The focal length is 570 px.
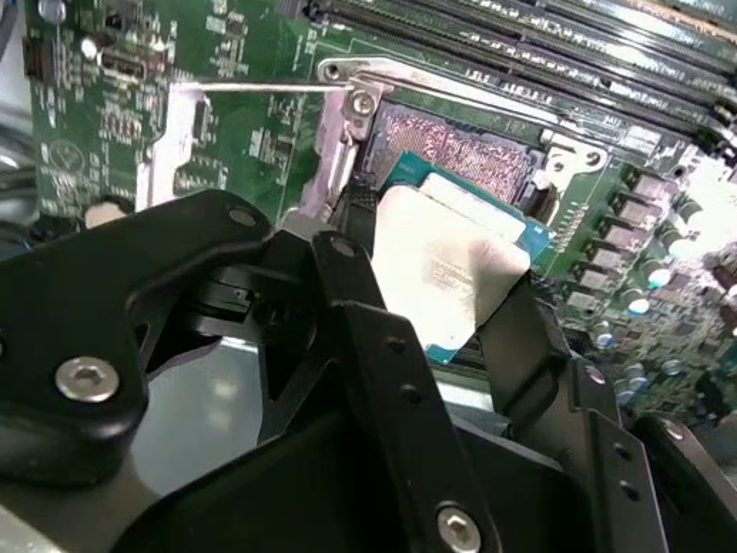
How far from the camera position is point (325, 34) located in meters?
0.180

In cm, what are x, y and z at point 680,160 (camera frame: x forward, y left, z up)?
(19.3, -10.9, 4.1)

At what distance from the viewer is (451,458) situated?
0.069 m

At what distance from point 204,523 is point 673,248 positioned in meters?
0.198

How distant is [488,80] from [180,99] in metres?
0.095

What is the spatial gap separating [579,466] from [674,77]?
144mm

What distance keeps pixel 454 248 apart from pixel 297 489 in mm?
90

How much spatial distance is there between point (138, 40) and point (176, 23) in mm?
14

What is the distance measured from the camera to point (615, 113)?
0.183m

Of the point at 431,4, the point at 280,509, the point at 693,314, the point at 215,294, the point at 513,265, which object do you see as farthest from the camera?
the point at 693,314

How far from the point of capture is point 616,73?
0.177 m

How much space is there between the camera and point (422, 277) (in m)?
0.149

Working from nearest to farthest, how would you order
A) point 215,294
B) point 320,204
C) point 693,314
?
point 215,294, point 320,204, point 693,314

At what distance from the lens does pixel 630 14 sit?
6.58 inches

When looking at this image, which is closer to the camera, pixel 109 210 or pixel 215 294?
pixel 215 294

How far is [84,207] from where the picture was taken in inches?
8.66

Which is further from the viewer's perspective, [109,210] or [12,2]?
[109,210]

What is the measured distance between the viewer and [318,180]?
0.631 feet

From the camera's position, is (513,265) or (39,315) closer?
(39,315)

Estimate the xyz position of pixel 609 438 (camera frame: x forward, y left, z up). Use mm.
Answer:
(91, -40, -27)

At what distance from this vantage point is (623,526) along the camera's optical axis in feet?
0.240

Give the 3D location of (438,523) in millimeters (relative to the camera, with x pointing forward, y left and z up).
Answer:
(60, -8, -27)

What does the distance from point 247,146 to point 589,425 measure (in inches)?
5.97
